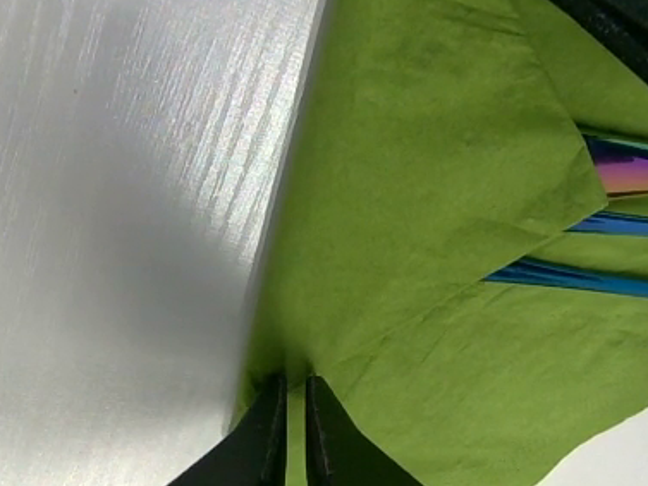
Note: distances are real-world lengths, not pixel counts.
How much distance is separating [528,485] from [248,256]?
0.132m

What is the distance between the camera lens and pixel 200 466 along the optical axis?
9.3 centimetres

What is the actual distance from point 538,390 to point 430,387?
4.0cm

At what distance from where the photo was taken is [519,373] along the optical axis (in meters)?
0.183

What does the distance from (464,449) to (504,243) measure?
0.219 feet

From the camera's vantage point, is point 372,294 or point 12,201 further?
point 372,294

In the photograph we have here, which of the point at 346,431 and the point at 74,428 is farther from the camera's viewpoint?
the point at 74,428

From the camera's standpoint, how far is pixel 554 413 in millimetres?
197

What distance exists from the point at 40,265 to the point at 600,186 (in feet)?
0.400

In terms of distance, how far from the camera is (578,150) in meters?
0.152

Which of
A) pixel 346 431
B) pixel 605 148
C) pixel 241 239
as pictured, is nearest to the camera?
pixel 346 431

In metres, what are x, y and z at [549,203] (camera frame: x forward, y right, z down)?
(0.155, 0.051, -0.009)

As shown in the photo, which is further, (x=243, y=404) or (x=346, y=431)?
(x=243, y=404)

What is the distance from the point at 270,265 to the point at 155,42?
0.158ft

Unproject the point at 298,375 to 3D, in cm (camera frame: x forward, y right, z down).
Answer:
(15.0, -0.6, 3.0)

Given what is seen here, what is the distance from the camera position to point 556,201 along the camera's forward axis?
15.5cm

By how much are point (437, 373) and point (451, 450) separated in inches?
1.24

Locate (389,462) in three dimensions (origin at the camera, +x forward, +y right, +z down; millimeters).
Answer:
(95, 9, 32)

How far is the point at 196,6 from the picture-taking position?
0.109 m

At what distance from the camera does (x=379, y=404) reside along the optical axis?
0.540ft

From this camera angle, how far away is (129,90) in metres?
0.110

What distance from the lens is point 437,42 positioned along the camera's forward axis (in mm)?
129

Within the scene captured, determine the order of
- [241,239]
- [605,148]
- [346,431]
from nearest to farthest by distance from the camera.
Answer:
[346,431] → [241,239] → [605,148]
